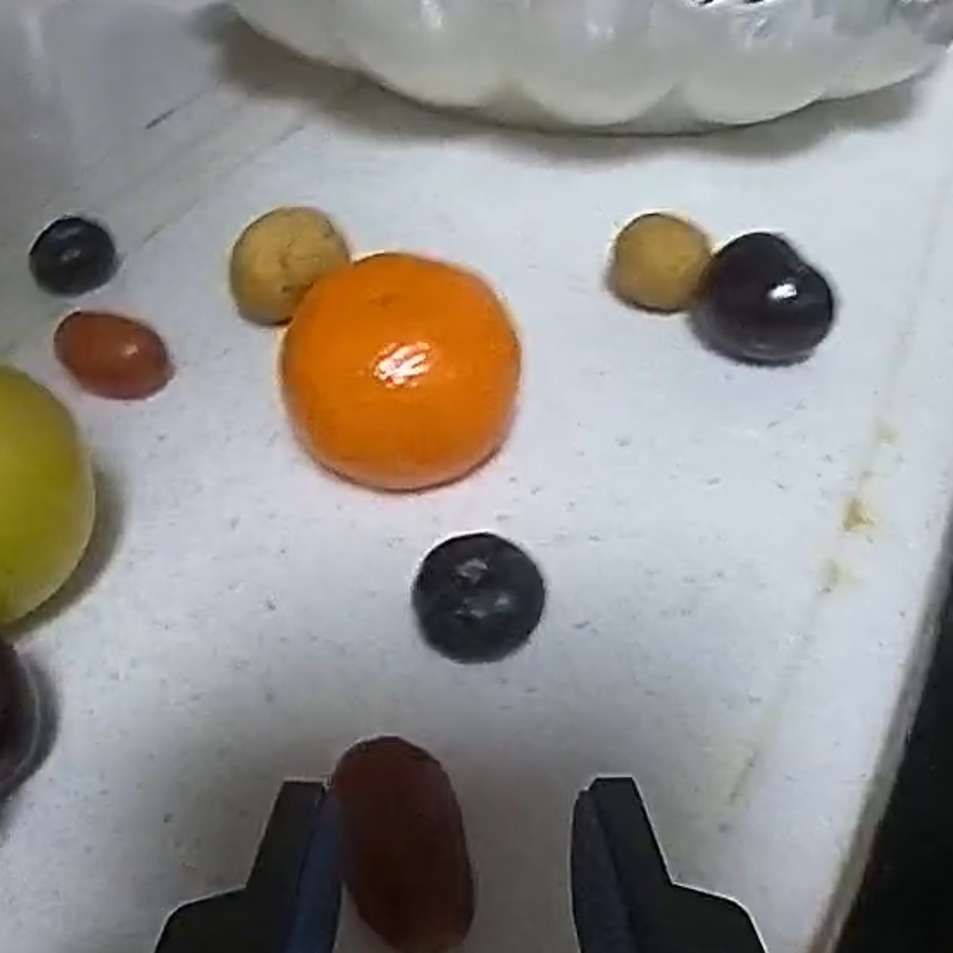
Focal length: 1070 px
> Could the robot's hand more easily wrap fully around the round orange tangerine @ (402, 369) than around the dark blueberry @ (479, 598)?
No.
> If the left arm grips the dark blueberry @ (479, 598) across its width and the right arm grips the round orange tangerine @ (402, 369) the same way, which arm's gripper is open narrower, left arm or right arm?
Left arm.
